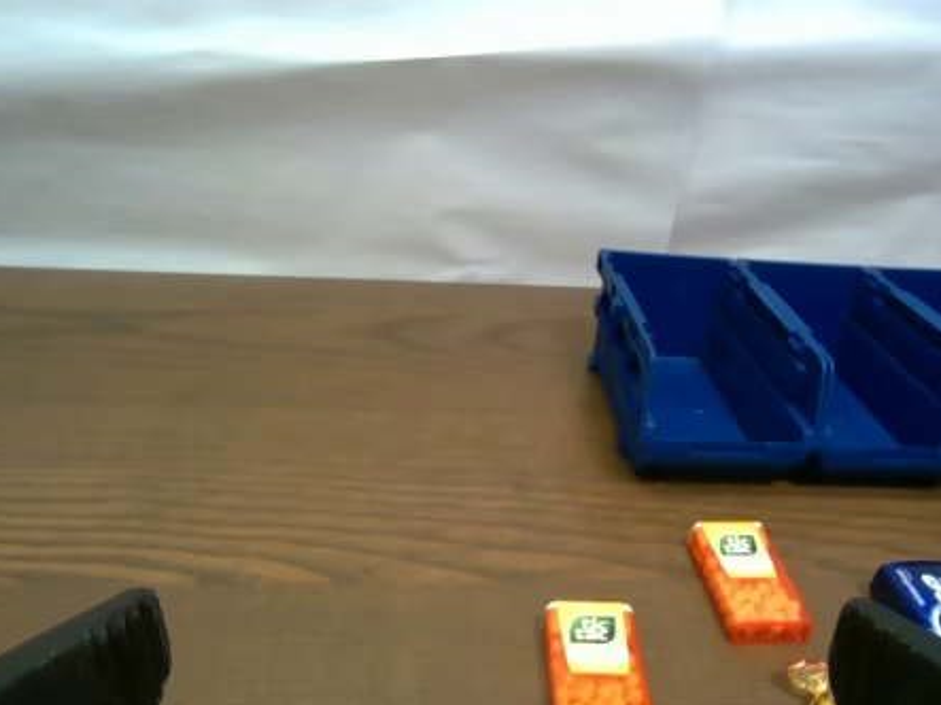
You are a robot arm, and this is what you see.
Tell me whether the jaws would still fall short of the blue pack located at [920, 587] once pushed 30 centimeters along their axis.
No.
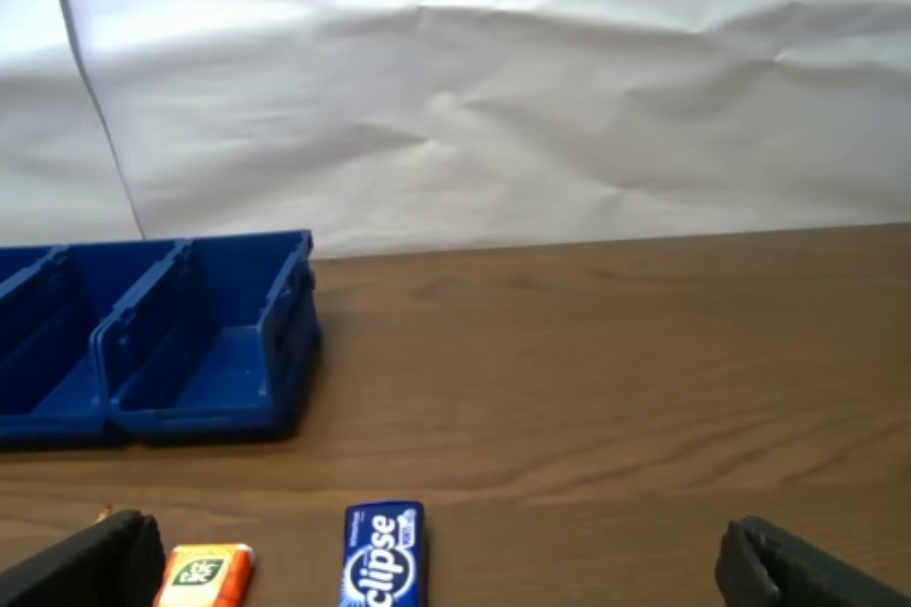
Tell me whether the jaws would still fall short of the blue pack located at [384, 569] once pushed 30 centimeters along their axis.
No.
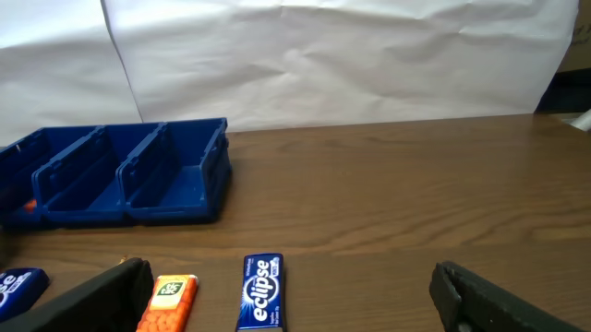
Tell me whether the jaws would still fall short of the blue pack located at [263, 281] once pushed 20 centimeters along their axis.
No.
